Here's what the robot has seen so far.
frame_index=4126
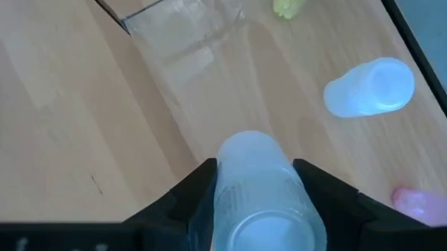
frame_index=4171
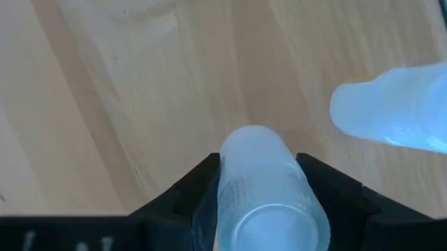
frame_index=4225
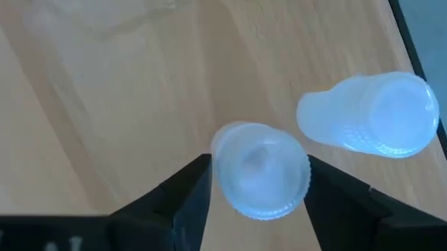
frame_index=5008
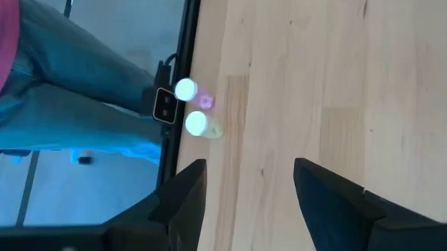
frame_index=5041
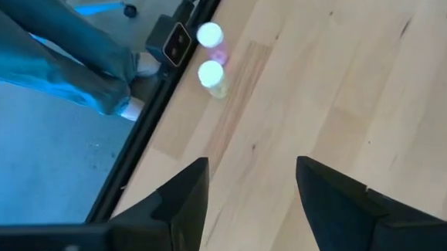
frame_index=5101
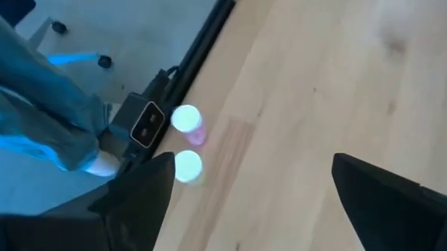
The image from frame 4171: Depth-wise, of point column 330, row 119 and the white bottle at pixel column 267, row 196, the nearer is the white bottle at pixel column 267, row 196.
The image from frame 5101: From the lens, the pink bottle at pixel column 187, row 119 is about 0.235 m away.
